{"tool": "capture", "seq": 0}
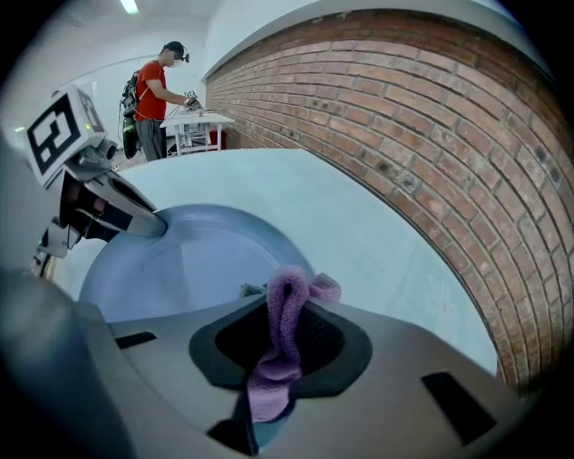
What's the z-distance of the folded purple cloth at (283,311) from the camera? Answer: Roughly 9.0 centimetres.
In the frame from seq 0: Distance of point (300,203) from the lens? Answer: Roughly 27.1 centimetres.
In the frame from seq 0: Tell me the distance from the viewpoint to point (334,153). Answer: Roughly 49.2 centimetres.
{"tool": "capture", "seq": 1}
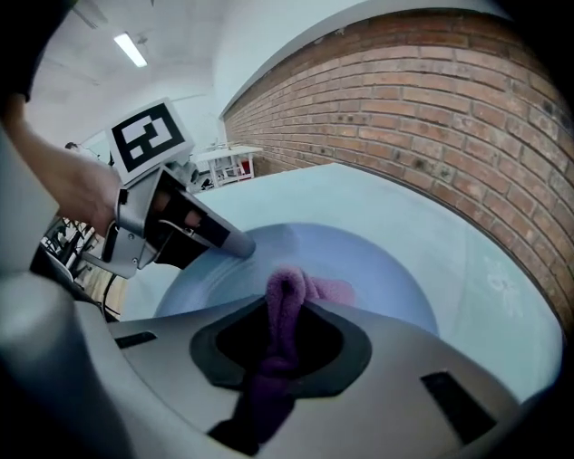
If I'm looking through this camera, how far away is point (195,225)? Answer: Roughly 10.5 centimetres.
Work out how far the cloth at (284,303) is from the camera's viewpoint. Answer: Roughly 8.9 centimetres.
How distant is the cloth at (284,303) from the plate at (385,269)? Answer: Roughly 11.4 centimetres.
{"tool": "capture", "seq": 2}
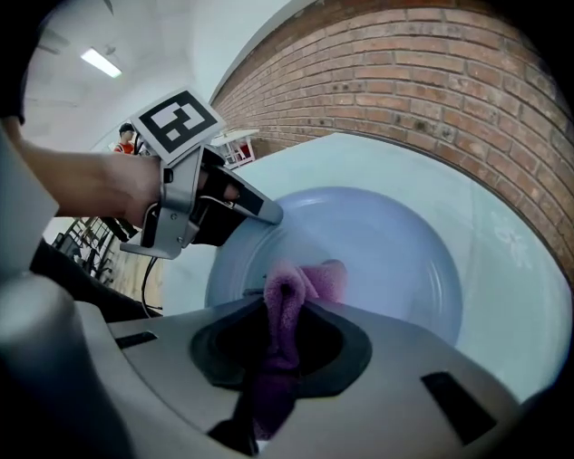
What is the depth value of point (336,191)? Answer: Roughly 17.9 centimetres.
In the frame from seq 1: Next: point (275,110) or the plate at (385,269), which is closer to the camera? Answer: The plate at (385,269).
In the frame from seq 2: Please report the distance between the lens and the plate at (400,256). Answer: Roughly 13.0 centimetres.
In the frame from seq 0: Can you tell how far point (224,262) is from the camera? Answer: Roughly 14.8 centimetres.
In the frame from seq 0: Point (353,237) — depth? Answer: Roughly 23.6 centimetres.
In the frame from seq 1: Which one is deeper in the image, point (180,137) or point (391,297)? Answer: Point (391,297).
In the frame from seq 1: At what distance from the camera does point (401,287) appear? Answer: Roughly 11.2 centimetres.
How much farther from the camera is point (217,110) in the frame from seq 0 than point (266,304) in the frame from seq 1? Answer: 139.5 centimetres.
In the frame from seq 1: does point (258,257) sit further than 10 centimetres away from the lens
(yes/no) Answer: Yes.
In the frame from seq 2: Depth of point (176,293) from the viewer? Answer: Roughly 15.5 centimetres.
